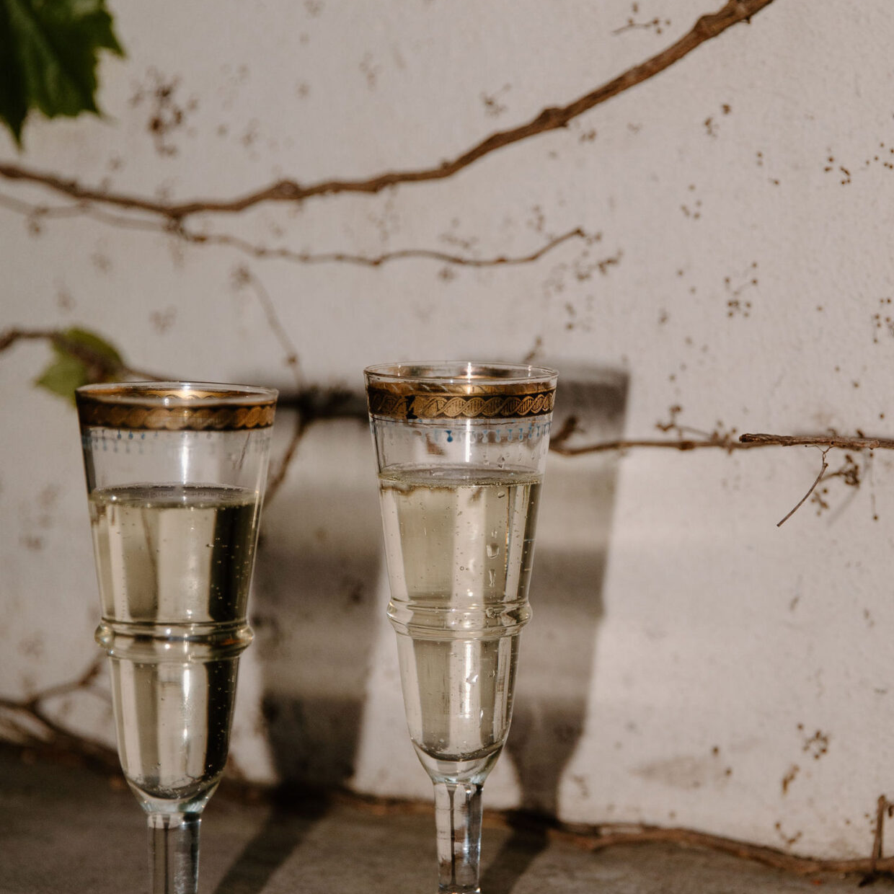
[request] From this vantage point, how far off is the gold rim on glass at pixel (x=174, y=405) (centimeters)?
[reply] Around 69.3 cm.
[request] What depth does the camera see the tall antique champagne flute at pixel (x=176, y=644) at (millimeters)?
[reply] About 699 mm.
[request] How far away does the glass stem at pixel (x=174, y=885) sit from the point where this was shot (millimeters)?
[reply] I'd estimate 719 mm.
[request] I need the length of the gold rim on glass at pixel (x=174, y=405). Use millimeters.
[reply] Roughly 57 mm.
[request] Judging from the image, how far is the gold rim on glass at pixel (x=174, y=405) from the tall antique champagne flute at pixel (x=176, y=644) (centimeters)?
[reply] Estimated: 6.9 cm.
